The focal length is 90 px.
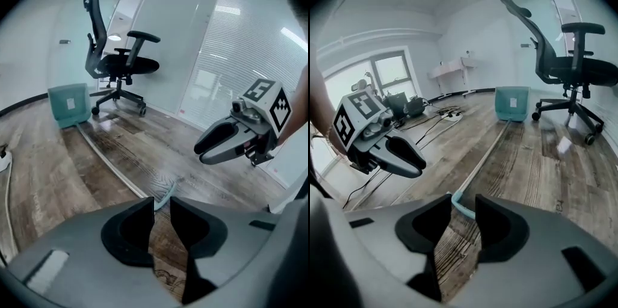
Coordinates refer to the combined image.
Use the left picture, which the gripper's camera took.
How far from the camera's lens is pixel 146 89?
1.004 meters

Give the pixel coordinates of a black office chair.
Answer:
(121,60)

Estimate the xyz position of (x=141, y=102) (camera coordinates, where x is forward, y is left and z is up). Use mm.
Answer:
(759, 117, 472)

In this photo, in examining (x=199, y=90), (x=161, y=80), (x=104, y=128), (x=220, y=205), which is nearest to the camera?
(x=220, y=205)

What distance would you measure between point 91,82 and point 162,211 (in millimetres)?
2614

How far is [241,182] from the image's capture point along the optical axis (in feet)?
1.157

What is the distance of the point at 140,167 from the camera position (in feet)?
1.060

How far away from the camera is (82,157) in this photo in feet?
0.982

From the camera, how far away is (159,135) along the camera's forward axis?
0.544 m

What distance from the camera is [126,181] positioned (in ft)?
0.886

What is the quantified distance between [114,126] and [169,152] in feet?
1.173

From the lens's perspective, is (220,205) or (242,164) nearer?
(220,205)

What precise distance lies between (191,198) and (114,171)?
10.42 inches

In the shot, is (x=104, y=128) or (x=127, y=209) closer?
(x=127, y=209)

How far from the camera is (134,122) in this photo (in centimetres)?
60.6

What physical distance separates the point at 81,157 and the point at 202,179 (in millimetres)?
478

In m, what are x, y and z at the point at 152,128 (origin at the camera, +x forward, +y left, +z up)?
(0.588, 0.011, 0.165)

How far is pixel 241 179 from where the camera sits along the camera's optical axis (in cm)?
37.5
